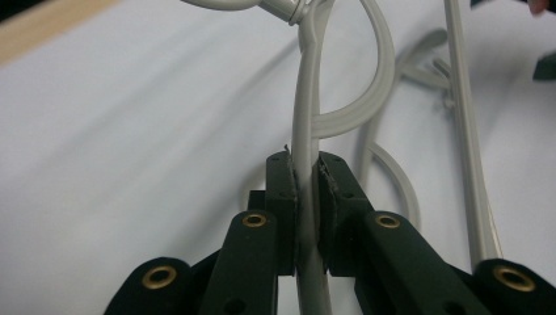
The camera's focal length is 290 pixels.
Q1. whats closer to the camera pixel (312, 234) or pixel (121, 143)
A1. pixel (312, 234)

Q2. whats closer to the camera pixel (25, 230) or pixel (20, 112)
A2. pixel (25, 230)

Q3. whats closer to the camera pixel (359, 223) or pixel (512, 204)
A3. pixel (359, 223)

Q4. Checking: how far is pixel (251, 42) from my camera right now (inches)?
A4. 12.9

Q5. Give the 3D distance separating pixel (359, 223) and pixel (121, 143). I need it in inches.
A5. 9.6

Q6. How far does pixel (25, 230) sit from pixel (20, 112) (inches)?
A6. 4.8

